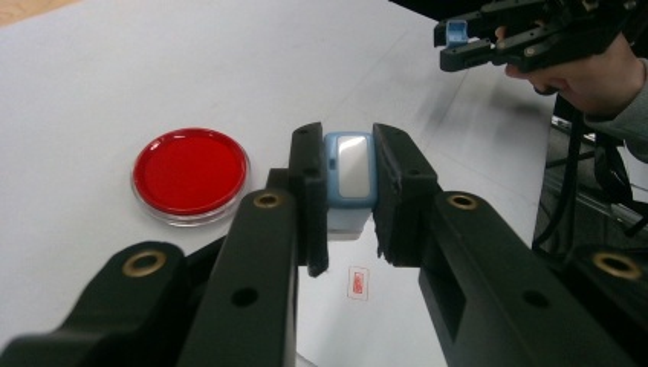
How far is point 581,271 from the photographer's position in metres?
0.061

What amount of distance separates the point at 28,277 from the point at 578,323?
24.8 centimetres

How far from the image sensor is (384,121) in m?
0.318

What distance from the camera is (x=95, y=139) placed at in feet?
0.810

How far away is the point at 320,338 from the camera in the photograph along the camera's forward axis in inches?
7.62

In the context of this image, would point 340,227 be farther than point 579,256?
Yes

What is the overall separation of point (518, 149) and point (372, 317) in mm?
236

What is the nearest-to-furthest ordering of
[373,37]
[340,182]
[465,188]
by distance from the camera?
[340,182], [465,188], [373,37]

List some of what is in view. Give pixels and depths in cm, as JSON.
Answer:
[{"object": "small stamp", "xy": [350, 173], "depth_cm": 10.4}]

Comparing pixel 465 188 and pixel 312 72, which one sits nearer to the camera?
pixel 465 188

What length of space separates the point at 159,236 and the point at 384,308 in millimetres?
151

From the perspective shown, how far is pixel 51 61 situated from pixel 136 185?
173 mm

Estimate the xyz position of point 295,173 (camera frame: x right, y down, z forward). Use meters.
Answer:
(-0.008, -0.003, 0.088)

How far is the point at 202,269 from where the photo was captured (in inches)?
2.95

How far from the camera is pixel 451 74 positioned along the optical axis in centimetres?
39.0

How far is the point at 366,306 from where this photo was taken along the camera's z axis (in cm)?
21.0

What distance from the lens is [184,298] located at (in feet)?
0.208

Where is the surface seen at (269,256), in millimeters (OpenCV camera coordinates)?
(-10, 14, 62)
